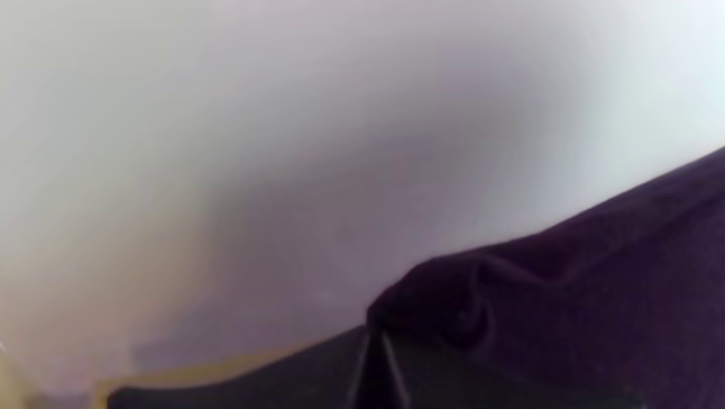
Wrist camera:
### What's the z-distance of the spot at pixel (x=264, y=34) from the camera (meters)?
I'd say 0.290 m.

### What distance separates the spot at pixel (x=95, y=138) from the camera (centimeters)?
The spot at pixel (x=95, y=138) sits about 30.3 cm away.

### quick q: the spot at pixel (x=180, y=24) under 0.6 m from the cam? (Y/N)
Y

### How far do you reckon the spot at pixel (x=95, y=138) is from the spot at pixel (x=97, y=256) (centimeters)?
That's roughly 14.9 cm.

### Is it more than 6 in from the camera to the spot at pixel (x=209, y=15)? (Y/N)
Y

